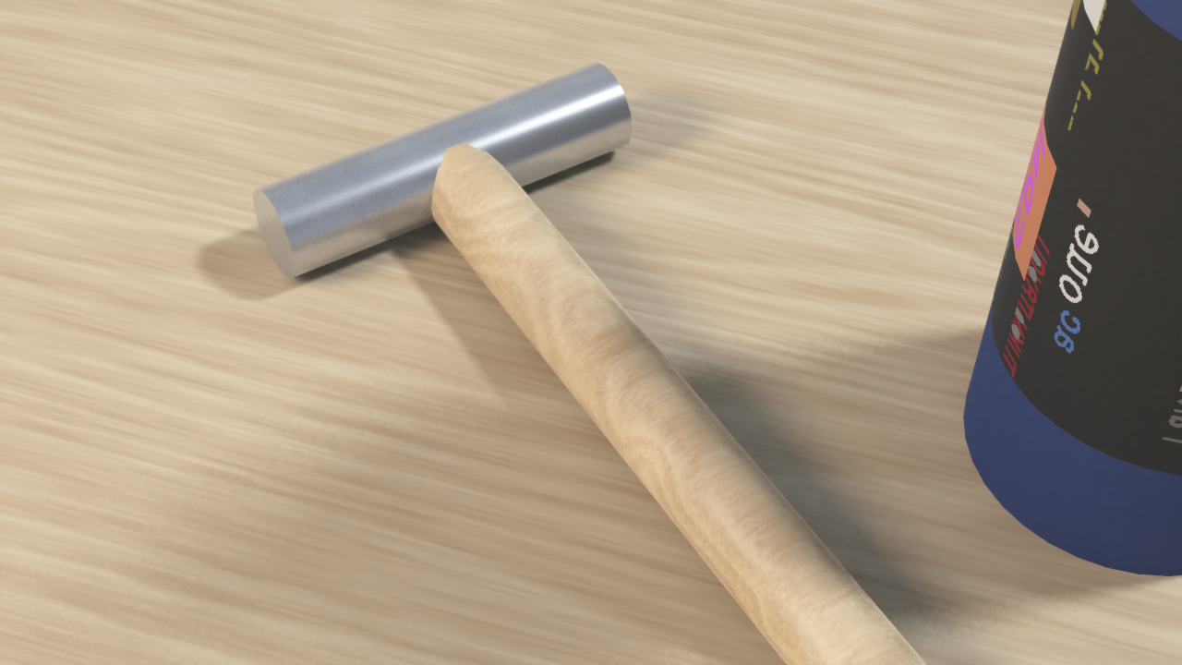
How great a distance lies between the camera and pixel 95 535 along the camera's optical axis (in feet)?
1.504

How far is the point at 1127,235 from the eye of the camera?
0.390 meters

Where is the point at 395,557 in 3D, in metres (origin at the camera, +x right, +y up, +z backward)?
(-0.048, -0.056, -0.456)

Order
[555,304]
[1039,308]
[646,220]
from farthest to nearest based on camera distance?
1. [646,220]
2. [555,304]
3. [1039,308]

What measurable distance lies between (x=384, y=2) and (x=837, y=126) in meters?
0.155

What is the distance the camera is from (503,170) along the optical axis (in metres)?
0.521

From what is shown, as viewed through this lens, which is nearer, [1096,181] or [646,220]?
[1096,181]

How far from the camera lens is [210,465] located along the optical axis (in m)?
0.474

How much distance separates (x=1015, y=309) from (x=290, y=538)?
0.186 meters

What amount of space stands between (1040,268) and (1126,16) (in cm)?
7.5

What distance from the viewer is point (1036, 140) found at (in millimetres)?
426

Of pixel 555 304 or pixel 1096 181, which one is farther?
pixel 555 304

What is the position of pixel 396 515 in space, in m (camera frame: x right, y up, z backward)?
(-0.049, -0.046, -0.465)

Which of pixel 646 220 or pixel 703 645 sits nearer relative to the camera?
pixel 703 645

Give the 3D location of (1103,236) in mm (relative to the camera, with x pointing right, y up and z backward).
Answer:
(110, 21, -396)

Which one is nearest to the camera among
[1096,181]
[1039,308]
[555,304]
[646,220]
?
[1096,181]

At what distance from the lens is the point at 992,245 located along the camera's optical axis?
0.537 metres

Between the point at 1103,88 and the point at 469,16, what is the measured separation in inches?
10.70

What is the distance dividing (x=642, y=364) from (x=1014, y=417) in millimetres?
93

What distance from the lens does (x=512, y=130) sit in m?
0.528

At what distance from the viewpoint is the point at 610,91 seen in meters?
0.540

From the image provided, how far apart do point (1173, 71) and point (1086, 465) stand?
0.115 m

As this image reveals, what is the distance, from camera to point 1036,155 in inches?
16.56
